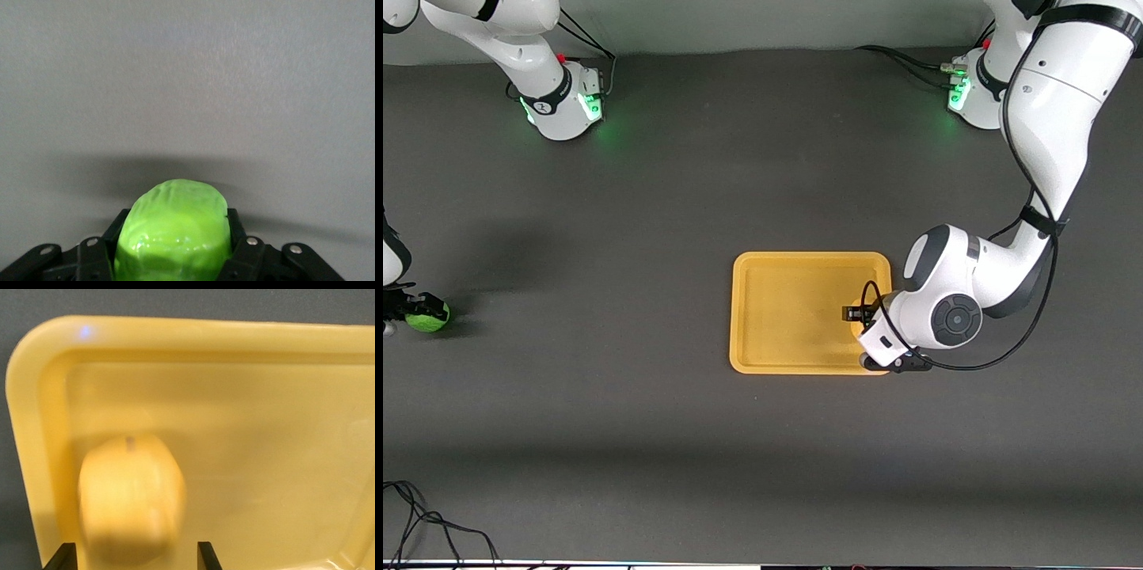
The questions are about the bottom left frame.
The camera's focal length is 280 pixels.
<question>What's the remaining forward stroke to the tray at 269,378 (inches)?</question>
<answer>1 in</answer>
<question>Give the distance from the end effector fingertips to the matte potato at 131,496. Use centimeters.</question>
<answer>4 cm</answer>
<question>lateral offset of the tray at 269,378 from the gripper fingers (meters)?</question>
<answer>Right: 0.08 m</answer>
